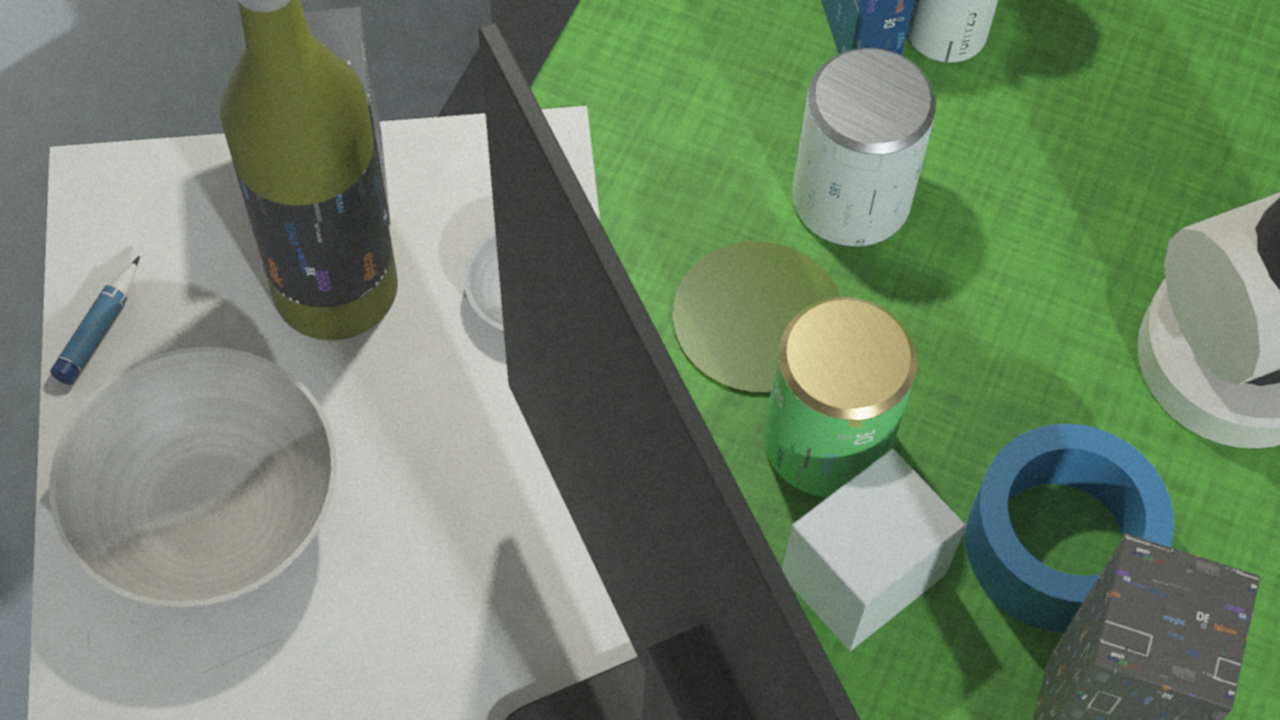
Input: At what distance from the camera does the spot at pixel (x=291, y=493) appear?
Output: 1.114 m
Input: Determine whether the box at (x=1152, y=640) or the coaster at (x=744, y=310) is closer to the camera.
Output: the box
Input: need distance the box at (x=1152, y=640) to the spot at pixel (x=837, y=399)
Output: 0.218 m
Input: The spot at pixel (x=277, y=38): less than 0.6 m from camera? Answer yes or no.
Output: no
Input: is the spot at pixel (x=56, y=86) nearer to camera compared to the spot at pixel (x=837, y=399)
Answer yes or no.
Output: no
